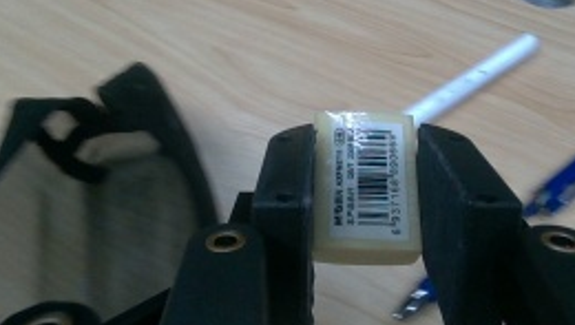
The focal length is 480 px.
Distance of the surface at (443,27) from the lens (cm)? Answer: 30.2 centimetres.
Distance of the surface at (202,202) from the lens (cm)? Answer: 16.1 centimetres.
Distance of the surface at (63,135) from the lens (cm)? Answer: 24.0 centimetres.
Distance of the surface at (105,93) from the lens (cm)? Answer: 21.6 centimetres.
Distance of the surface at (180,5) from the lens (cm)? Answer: 33.8 centimetres.
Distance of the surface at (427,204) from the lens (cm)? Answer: 9.1 centimetres.
